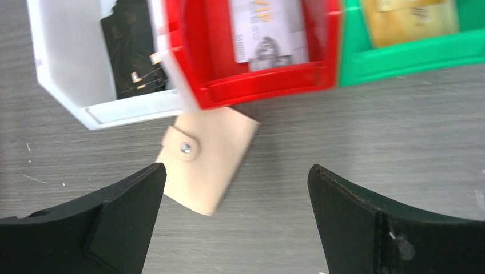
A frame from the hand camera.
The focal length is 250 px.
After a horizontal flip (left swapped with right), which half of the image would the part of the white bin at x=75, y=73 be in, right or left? right
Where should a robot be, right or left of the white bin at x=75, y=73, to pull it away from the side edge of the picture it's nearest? right
